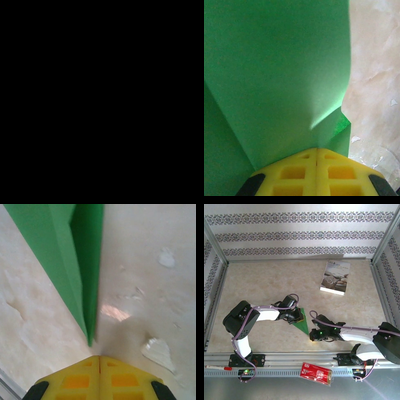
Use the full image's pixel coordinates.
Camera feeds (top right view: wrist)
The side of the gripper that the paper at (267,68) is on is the left.
